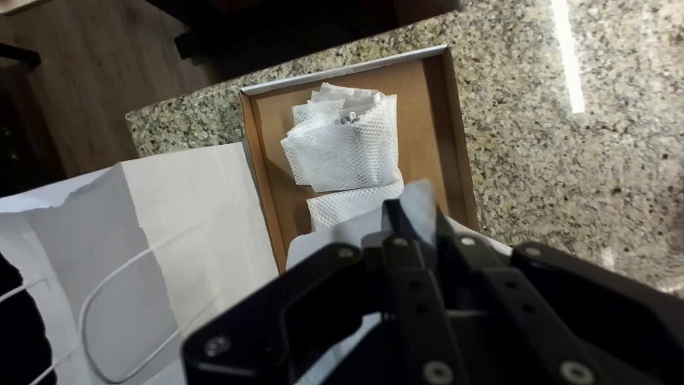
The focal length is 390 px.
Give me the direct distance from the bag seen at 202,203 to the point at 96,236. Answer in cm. 11.7 cm
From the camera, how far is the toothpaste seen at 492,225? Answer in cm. No toothpaste in view, so I can't say.
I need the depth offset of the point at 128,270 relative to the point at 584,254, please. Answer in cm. -29.9 cm
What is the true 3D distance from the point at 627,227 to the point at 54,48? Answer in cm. 191.3 cm
